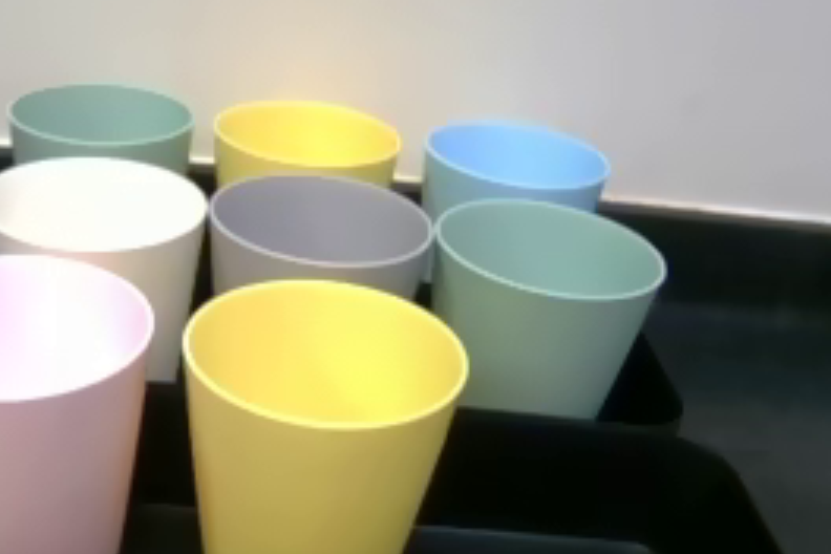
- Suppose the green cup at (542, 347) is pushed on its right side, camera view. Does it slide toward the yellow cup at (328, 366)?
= yes
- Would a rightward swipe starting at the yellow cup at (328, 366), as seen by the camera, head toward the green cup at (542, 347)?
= yes
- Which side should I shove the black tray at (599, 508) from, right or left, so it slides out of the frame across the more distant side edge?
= right
